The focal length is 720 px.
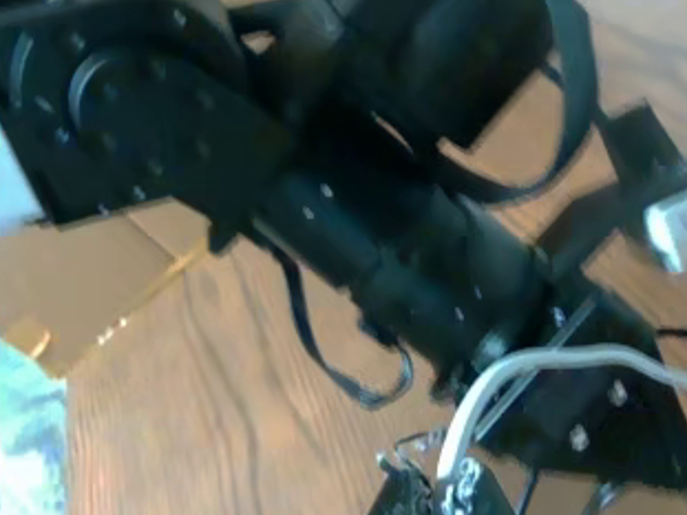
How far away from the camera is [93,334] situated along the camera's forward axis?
93.6cm

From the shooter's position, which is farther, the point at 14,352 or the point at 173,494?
the point at 14,352

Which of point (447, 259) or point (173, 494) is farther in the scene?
point (173, 494)

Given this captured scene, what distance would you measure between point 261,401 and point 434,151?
458mm

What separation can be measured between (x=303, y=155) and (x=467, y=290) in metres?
0.068

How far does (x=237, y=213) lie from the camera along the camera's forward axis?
0.216m

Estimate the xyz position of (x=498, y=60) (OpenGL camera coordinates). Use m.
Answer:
(0.048, 0.060, -0.217)

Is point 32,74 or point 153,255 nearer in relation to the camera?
point 32,74

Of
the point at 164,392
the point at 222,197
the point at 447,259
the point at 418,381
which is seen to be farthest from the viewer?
the point at 164,392

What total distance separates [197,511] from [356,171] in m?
0.462

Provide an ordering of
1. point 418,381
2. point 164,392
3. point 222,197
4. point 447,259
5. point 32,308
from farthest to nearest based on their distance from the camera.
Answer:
point 32,308 > point 164,392 > point 418,381 > point 447,259 > point 222,197

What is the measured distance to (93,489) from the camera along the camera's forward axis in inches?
28.45

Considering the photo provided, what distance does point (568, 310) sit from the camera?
0.744 ft

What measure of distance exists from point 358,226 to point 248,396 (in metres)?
0.466

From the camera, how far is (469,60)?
21.5 cm

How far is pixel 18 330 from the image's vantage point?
0.910 meters

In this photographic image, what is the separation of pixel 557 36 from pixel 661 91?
433 mm

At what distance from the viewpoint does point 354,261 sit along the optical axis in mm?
231

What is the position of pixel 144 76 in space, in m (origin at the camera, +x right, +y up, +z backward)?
(-0.050, 0.046, -0.191)

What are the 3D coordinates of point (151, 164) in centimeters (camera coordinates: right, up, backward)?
(-5.1, 2.5, -20.1)

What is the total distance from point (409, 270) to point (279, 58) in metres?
0.077

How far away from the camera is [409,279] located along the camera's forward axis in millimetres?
233

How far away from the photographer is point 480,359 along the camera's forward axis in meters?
0.237
